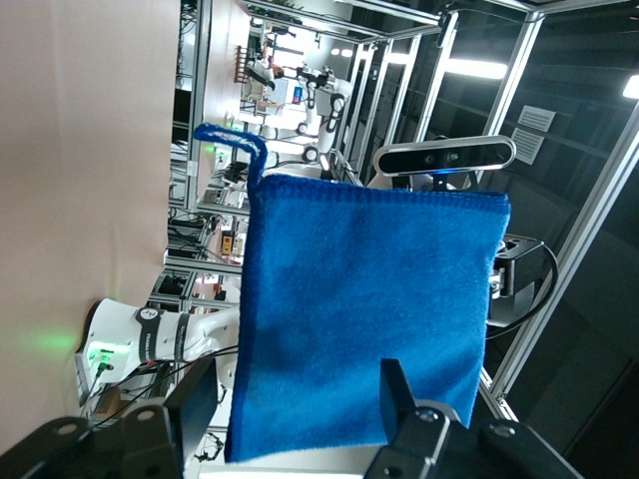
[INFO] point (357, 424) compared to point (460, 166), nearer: point (357, 424)
